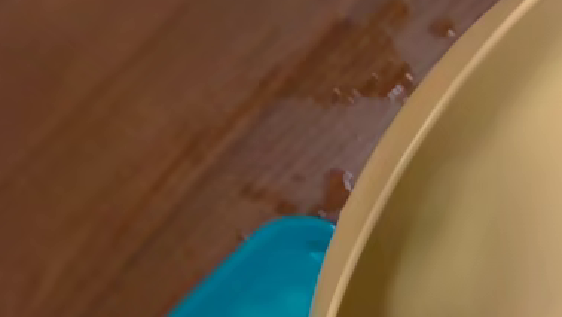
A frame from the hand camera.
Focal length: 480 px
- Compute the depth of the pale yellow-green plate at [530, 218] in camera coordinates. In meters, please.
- ~0.097m
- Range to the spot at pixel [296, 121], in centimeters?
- ~31.7cm
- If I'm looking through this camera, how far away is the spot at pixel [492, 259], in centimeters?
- ~9.8cm
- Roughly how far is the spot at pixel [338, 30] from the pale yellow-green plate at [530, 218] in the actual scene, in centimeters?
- ~23.8cm
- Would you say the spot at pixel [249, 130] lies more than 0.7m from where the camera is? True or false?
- false
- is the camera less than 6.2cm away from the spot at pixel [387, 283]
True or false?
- false
